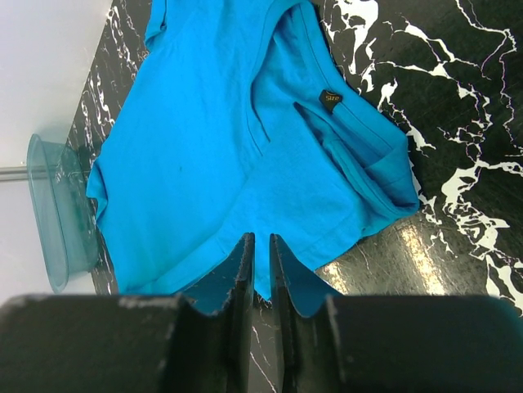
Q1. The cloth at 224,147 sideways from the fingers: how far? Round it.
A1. 0.04 meters to the left

